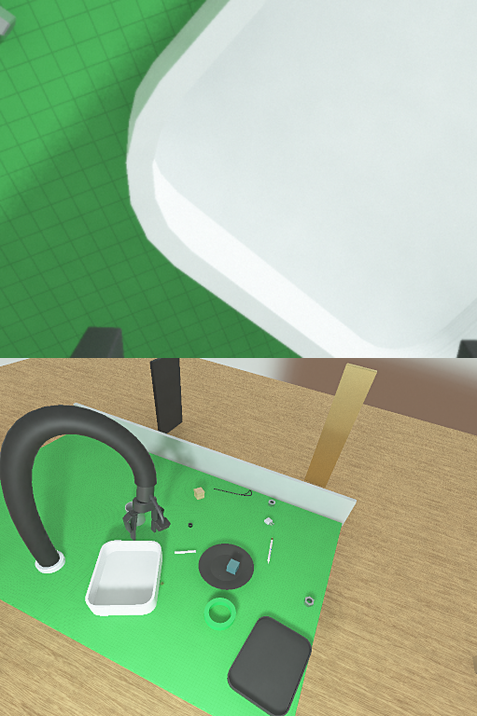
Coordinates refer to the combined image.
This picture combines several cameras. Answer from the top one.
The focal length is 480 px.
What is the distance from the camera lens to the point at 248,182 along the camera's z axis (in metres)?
0.206

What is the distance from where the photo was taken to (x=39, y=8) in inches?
6.80

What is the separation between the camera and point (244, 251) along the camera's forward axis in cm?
20.5

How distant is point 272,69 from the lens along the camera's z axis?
0.634 ft

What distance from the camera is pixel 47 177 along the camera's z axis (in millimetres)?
192

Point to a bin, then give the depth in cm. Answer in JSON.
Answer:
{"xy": [420, 131], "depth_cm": 21.5}

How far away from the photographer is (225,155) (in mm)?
200

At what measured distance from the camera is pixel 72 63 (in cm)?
18.0

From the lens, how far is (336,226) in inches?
8.74
